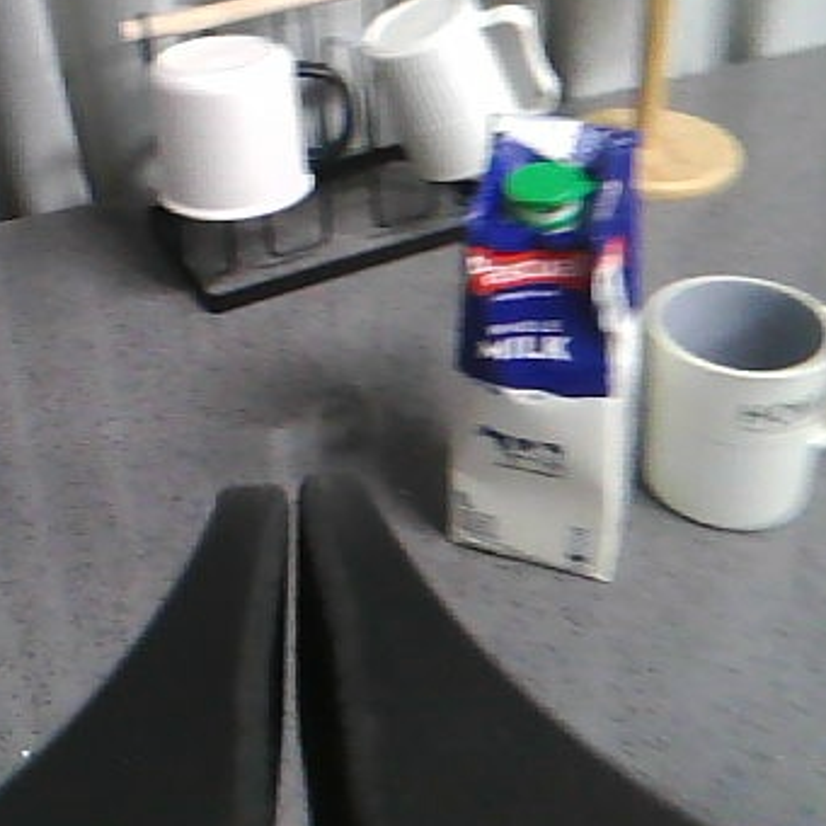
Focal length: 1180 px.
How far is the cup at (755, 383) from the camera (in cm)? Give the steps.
True span ≈ 12.2 cm
Opposite edges: (752, 532), (758, 280)
Span in pixels = √((758 − 752)² + (532 − 280)²) = 252 px
Distance = focal length × true span / span in pixels = 1180 × 12.2 / 252 = 57.1 cm
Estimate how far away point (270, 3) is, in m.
0.741
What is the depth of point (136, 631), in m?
0.544
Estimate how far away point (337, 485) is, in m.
0.111
